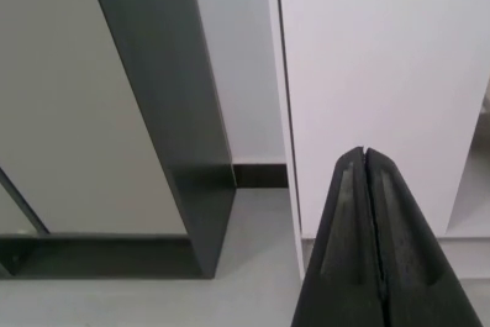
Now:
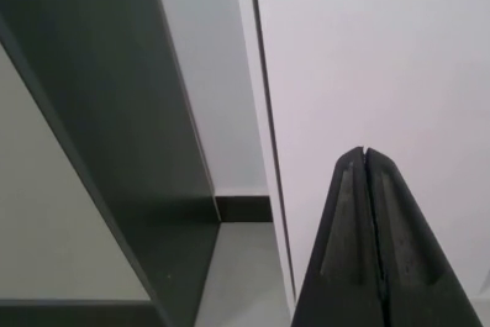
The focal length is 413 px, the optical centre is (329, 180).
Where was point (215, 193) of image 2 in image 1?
[233, 161]
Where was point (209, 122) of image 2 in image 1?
[230, 99]
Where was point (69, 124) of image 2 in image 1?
[141, 86]
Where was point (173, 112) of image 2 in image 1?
[203, 89]
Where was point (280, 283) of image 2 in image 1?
[291, 238]
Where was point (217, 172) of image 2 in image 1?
[236, 144]
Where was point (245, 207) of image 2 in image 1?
[257, 175]
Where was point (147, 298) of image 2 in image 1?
[184, 233]
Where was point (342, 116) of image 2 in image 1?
[337, 79]
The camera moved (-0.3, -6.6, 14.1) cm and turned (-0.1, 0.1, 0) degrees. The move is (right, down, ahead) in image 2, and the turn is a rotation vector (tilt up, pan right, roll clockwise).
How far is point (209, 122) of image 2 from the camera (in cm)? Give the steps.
Match in image 1: (230, 99)
Lens distortion: small
Without the rotation = (230, 99) rotated by (0.1, -0.1, 0) degrees = (229, 98)
Parallax in y = 98 - 122 = -24 px
Pixels from centre = 98 - 180 = -82 px
Depth = (focal length * move down - pixels from centre * move ahead) / parallax = (413 * (-6.6) - (-82) * 14.1) / (-24) = (-2725.8 - (-1156.2)) / (-24) = -1569.6 / (-24) = 65.4 cm
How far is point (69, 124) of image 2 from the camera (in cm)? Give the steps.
Match in image 1: (141, 86)
Lens distortion: small
Without the rotation = (141, 86) rotated by (0.1, -0.1, 0) degrees = (140, 85)
Parallax in x = 140 - 69 = 71 px
Pixels from centre = 140 - 329 = -189 px
Depth = (focal length * move right - pixels from centre * move ahead) / parallax = (413 * (-0.3) - (-189) * 14.1) / 71 = (-123.9 - (-2664.9)) / 71 = 2541 / 71 = 35.8 cm
